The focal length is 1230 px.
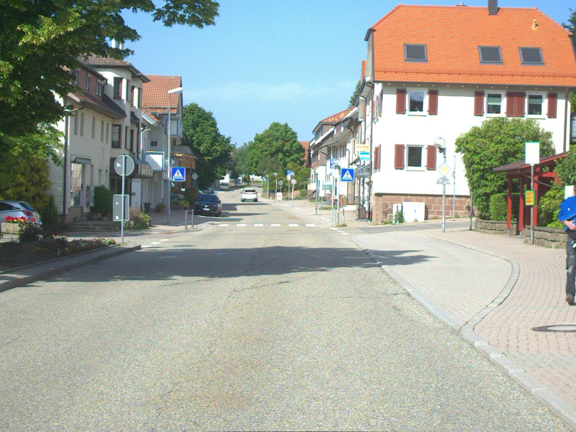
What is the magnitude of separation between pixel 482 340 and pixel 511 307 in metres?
4.48

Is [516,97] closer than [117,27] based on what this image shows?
No

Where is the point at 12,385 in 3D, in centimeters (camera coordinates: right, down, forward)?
(-229, 139, 1025)

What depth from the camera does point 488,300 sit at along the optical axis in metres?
19.7

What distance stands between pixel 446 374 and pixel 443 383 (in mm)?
446

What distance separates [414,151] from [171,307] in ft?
154

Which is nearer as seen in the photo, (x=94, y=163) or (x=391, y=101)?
(x=94, y=163)

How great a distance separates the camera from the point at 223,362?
11866 millimetres

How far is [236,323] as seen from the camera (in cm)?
1559

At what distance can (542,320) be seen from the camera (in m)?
15.8

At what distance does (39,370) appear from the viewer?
1125 cm

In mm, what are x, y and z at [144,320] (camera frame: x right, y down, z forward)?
(-1851, 1342, 15947)

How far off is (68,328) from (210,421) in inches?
263

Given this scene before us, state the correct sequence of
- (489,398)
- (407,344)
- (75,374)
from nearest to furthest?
(489,398)
(75,374)
(407,344)

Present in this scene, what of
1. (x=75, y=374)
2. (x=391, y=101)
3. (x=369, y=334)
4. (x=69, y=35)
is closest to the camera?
(x=75, y=374)

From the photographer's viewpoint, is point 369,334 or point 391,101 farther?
point 391,101

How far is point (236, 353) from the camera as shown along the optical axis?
12.5 meters

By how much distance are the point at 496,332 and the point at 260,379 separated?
477 cm

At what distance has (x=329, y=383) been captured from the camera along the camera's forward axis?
10.5m

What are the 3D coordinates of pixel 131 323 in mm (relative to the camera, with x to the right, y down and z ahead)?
(-1964, 1345, 15524)

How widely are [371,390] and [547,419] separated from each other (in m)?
1.67

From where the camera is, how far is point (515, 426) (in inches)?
335

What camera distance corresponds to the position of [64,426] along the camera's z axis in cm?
840
